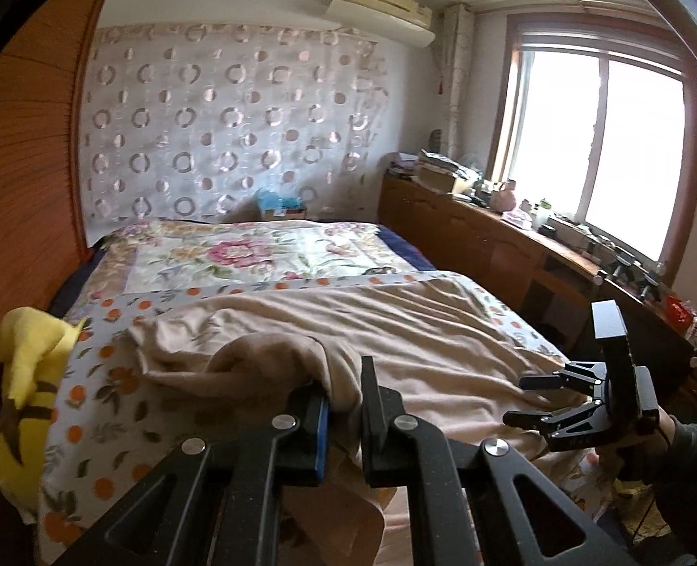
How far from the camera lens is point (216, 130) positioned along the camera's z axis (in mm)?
1576

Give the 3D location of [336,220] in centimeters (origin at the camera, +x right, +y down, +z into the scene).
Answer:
(-9.1, -46.9, 218.6)

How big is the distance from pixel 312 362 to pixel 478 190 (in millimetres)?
2025

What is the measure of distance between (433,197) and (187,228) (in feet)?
4.834

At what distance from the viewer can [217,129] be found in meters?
1.576

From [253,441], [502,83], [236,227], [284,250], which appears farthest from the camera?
[502,83]

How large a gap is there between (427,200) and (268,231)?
1113mm

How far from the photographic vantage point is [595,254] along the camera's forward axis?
3.789 ft

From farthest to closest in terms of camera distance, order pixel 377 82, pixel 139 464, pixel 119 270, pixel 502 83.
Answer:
pixel 377 82, pixel 502 83, pixel 119 270, pixel 139 464

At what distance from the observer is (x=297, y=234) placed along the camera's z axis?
51.60 inches

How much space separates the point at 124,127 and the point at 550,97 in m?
2.769

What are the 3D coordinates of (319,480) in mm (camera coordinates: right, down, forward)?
(-7, 49, 61)

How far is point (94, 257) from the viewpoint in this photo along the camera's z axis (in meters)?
0.808

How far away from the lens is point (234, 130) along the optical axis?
1.627m

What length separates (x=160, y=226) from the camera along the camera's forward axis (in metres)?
1.115

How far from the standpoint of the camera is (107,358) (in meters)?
0.224

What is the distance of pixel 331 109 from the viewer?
1.810 m

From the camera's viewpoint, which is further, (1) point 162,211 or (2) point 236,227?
(1) point 162,211

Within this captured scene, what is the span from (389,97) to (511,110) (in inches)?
36.56

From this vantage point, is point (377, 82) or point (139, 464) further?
point (377, 82)

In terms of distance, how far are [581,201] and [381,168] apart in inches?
59.47

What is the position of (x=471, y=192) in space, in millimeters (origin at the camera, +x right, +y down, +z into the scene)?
(823, -611, 1791)

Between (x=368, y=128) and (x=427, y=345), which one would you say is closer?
(x=427, y=345)
